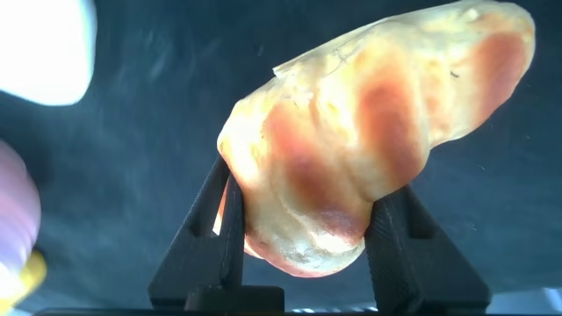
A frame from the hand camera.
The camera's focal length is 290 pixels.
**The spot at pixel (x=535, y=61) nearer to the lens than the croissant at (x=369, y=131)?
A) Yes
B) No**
B)

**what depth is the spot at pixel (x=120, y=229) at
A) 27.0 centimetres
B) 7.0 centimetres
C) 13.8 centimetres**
A)

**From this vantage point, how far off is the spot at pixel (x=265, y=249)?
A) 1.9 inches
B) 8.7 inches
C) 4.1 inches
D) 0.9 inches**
C)

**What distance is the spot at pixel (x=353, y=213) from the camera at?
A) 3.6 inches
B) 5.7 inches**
A)

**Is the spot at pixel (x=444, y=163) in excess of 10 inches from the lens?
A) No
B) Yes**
A)

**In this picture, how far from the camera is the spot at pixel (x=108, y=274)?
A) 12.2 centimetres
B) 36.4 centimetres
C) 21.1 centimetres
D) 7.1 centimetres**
B)

